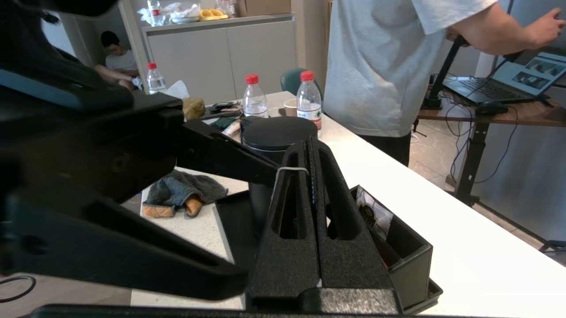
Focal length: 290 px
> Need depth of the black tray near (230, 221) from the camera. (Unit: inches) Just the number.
22.1
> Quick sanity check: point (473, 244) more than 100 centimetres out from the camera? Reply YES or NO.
NO
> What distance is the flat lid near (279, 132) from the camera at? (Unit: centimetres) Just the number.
43.9
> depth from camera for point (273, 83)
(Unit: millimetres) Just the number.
2260
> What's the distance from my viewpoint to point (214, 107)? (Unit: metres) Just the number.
1.116
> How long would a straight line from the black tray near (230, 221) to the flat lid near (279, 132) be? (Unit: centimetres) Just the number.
22.6
